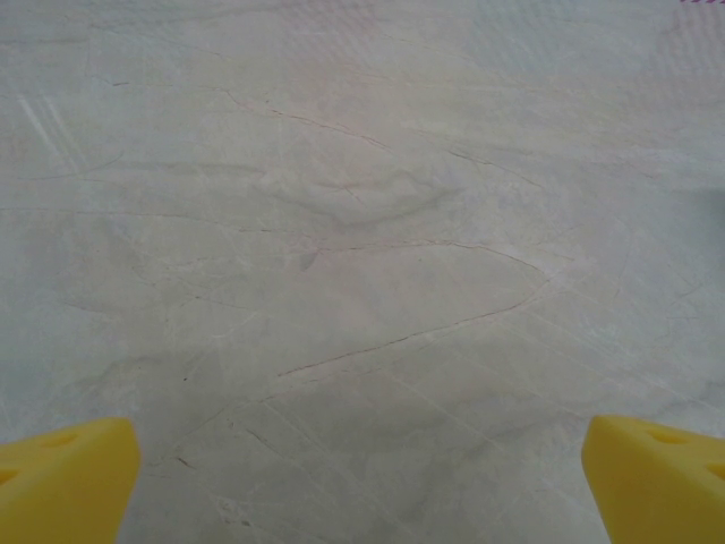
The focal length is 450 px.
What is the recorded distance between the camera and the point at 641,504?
77 millimetres

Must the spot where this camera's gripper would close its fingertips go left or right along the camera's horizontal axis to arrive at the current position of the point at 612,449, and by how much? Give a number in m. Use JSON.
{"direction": "right", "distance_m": 0.048}

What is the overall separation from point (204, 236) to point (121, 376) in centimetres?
6.8

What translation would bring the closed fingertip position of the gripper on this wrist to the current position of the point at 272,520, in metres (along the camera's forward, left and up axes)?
(0.038, 0.026, -0.038)

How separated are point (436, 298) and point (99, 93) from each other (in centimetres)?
22.9

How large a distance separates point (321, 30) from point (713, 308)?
0.940 ft

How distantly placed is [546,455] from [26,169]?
0.261 meters

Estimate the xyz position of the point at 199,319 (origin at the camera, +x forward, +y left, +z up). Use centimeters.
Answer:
(17.1, 6.0, -1.8)

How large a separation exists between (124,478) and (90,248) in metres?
0.131

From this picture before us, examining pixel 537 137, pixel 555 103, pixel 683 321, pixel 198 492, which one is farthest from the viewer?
pixel 555 103

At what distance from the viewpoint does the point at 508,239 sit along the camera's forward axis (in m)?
0.201

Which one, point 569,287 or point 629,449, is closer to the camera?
point 629,449

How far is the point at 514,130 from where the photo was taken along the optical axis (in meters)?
0.250

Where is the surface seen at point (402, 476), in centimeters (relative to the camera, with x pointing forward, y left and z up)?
(14.0, -1.5, -6.4)

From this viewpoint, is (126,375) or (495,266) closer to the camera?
(126,375)

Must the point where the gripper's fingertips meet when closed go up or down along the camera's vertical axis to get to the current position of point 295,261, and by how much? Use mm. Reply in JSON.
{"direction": "up", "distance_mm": 40}

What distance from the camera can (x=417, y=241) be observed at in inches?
7.80

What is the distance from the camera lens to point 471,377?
0.161m

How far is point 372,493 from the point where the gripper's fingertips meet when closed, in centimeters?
5.5

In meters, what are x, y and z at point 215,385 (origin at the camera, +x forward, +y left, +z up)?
(0.155, 0.049, -0.039)

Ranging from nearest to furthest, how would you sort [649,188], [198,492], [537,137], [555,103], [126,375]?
[198,492] → [126,375] → [649,188] → [537,137] → [555,103]

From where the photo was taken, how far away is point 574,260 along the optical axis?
0.642 feet

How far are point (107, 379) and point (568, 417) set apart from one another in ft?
0.530

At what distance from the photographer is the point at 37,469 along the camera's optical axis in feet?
0.225

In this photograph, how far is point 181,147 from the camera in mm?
231

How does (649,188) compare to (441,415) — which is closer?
(441,415)

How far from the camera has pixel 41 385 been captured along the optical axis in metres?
0.153
